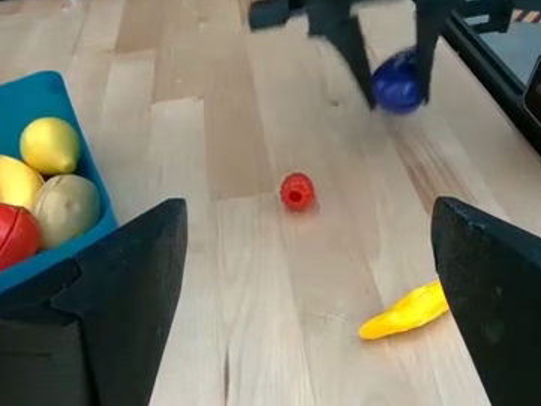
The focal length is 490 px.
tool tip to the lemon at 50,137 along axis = 23.3 centimetres
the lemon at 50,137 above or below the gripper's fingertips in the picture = above
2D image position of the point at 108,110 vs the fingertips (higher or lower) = higher
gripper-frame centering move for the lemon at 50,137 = 16.0 centimetres to the left, then 6.0 centimetres down
